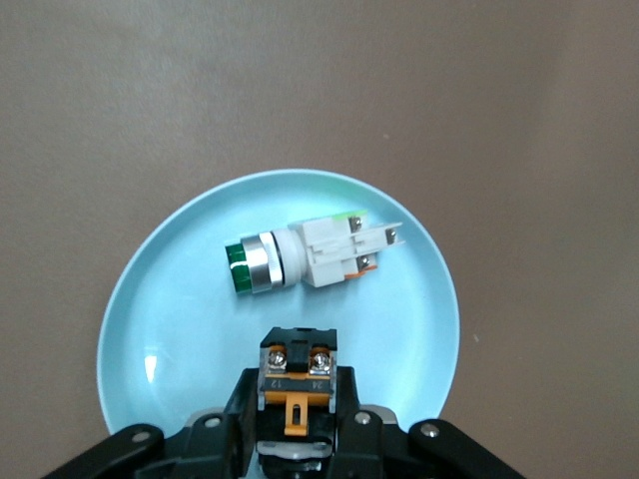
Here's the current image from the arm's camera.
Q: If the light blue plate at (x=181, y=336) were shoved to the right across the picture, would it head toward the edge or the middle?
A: the middle
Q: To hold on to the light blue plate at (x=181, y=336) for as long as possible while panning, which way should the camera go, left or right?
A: left
